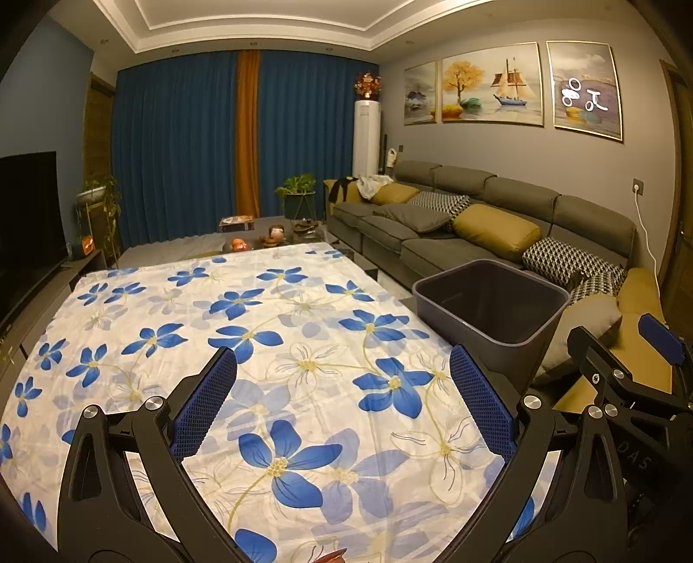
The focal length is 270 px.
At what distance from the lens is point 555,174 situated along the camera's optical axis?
1390mm

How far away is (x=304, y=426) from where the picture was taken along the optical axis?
241 mm

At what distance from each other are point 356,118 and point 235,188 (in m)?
1.839

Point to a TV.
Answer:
(26, 229)

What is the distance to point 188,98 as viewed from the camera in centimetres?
227.1

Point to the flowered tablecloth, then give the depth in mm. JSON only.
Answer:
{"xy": [216, 328], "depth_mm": 382}

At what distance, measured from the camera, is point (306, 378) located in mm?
306

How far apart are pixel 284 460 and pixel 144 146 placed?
11.888 ft

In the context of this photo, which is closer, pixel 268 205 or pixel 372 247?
pixel 372 247

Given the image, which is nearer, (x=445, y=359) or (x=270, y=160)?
(x=445, y=359)

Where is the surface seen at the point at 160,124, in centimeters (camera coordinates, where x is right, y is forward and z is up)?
(-225.0, 224.3, 186.1)

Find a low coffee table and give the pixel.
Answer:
[253, 233]

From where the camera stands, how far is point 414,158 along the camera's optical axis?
9.517ft

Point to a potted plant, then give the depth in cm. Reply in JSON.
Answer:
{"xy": [299, 195], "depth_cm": 141.5}

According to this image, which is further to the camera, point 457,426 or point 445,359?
point 445,359

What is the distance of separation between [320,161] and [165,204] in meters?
2.132

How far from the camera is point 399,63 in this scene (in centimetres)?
261.1

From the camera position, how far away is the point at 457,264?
1.374 meters

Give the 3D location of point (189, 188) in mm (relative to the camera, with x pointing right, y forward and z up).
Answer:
(-1916, 2750, 1091)

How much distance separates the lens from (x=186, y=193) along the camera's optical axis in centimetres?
276.0

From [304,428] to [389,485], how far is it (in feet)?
0.344
